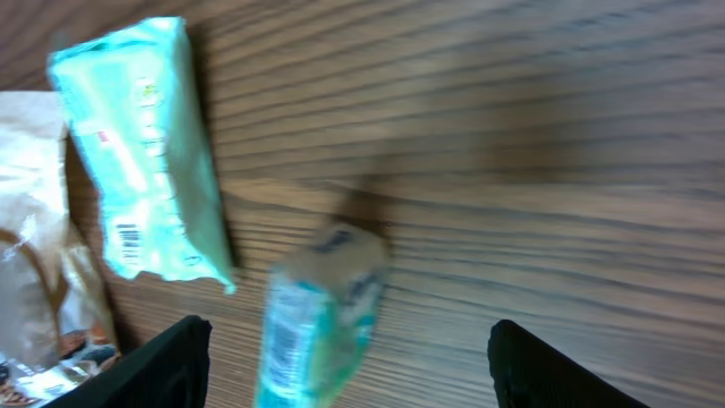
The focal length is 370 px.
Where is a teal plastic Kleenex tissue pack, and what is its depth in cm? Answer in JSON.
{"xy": [121, 75], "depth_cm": 15.2}
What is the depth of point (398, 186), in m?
0.15
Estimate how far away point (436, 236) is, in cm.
15.1
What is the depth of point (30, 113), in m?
0.20
